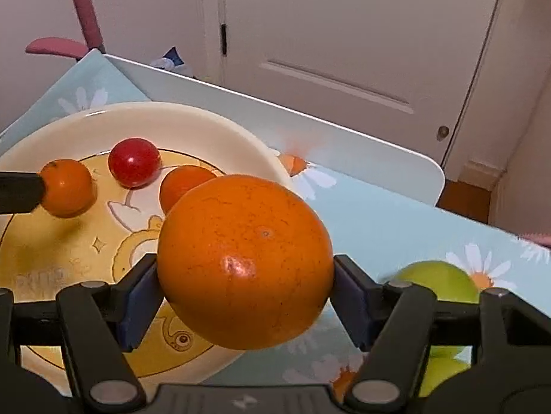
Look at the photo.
(1) What's the big orange near (244,254)'s width? Report lengths in inches. Just the number.
Solution: 2.0
(2) I'd like to know the distance between the big orange near (244,254) and the plate near (32,254). Report lengths in inches. Just the number.
Solution: 7.3
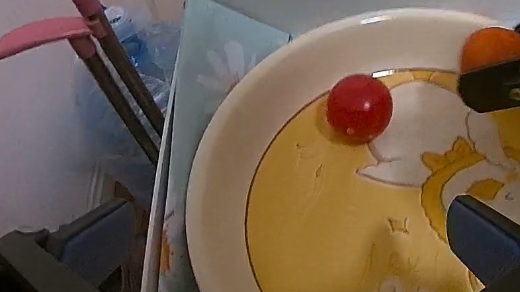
(3) What's the red round fruit near (357,102)'s width? Report lengths in inches. Just the number.
Solution: 1.2
(4) I'd like to know the distance between the red round fruit near (357,102) and the orange fruit near (508,42). Report lengths in inches. Just the number.
Solution: 2.9
